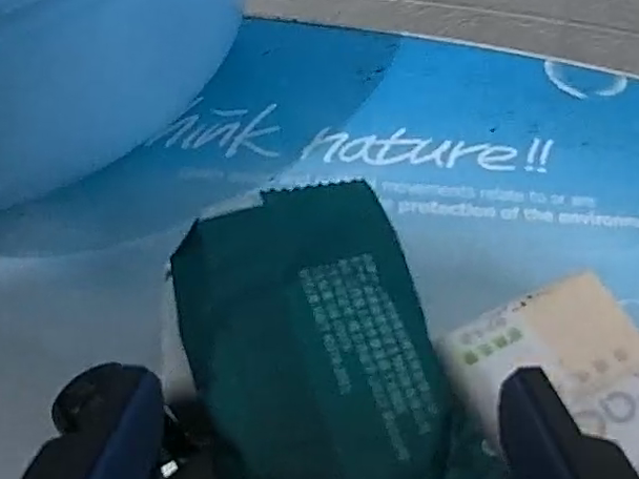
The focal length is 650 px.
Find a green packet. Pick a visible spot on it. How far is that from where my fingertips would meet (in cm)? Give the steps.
Where the fingertips would meet: at (337, 384), depth ≈ 12.9 cm
Green packet: at (352, 453), depth ≈ 10.7 cm
Forward = object depth − fingertip depth = 10.7 − 12.9 = -2.2 cm
Right of the fingertips ≈ 0.3 cm
Down from the fingertips ≈ 0.7 cm
Straight-line distance = √(forward² + right² + down²) = √((-2.2)² + 0.3² + 0.7²) = 2.3 cm
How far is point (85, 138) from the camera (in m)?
0.177
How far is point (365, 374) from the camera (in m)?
0.114
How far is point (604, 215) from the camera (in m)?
0.189
